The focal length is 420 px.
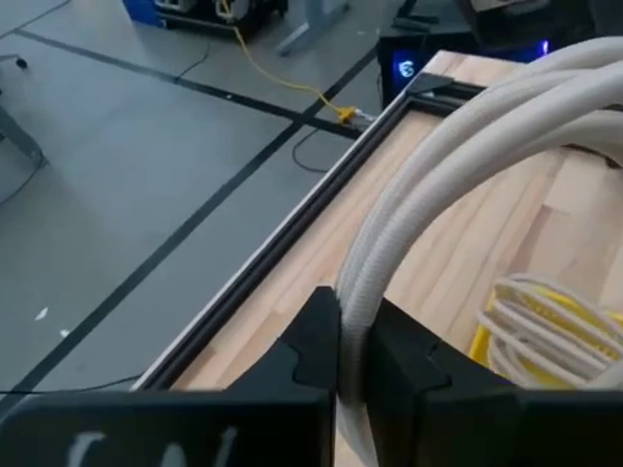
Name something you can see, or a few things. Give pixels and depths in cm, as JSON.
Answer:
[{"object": "coil", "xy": [357, 301], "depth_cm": 8.8}]

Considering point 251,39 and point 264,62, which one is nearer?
point 264,62

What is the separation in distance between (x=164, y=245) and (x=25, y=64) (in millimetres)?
2718

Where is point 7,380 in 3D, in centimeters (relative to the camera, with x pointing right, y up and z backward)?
(-110.7, -53.6, -150.4)

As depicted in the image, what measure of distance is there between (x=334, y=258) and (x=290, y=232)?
0.074 m

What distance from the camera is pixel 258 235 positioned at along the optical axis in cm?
176.0

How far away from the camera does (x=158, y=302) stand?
1618 mm

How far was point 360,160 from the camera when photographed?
0.642 meters

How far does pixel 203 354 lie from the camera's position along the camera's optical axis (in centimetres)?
48.8

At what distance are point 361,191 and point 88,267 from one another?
1595mm

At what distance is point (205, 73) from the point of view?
9.089 ft

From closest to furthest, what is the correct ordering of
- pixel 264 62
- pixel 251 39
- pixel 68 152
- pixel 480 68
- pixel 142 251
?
1. pixel 480 68
2. pixel 142 251
3. pixel 68 152
4. pixel 264 62
5. pixel 251 39

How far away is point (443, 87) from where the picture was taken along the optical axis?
697 millimetres

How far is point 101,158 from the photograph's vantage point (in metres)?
2.334

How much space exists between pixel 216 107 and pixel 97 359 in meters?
1.562

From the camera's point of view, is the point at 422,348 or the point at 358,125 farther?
the point at 358,125

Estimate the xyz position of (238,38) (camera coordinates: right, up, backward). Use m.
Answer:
(-0.514, 1.368, -2.943)

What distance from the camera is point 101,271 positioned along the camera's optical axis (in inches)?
70.02
